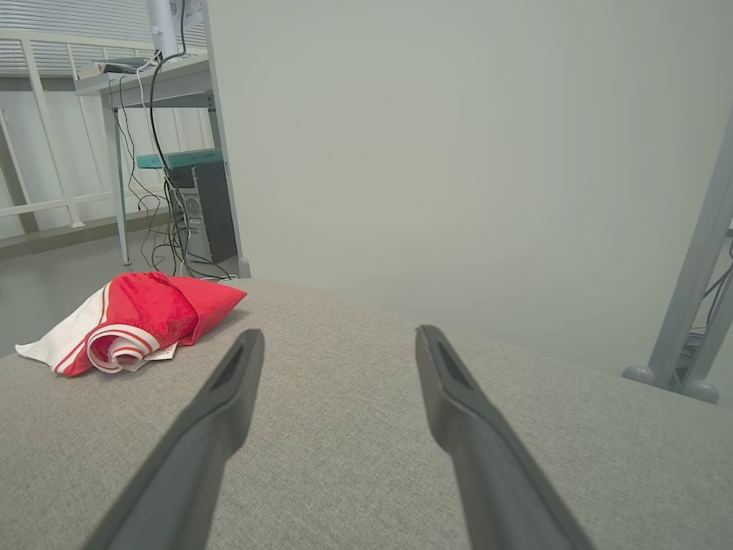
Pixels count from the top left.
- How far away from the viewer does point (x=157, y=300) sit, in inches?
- Close to 14.4 in.
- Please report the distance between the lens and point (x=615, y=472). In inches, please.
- Estimated at 9.5 in.
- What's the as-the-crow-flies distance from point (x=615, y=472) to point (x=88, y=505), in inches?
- 12.6 in
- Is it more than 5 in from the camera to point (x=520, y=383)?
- Yes.
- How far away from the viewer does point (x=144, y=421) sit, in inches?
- 10.4 in or so.
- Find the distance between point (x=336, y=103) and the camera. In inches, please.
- Around 29.0 in.
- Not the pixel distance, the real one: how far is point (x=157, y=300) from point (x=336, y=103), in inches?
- Approximately 21.3 in.
